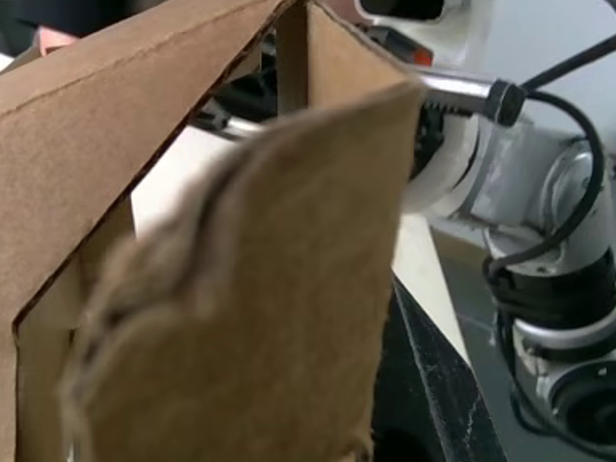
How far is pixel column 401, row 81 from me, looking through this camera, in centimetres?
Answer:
Roughly 7.2 centimetres from the viewpoint.
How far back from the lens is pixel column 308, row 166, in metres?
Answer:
Somewhere near 0.066 metres.
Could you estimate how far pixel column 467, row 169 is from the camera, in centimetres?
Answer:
I'd estimate 27.6 centimetres.
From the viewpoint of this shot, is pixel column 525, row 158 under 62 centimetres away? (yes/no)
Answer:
yes
